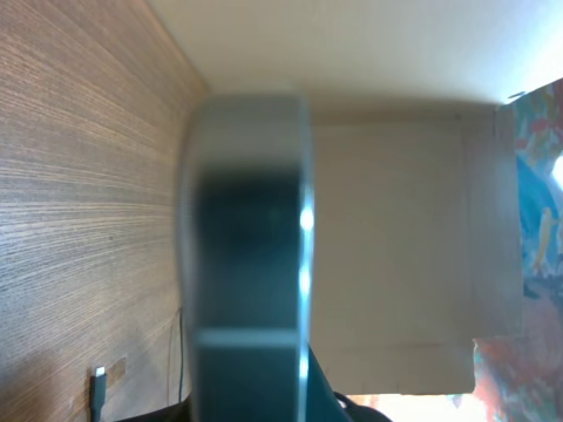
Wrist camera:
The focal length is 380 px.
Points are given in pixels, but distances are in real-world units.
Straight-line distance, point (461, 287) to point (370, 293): 10.2 in.
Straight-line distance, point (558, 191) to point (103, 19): 120.4 in.
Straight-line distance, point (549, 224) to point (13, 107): 122.5 in.
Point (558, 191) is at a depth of 102.9 in.
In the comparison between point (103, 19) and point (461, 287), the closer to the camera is point (103, 19).
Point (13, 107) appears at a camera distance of 8.4 in.
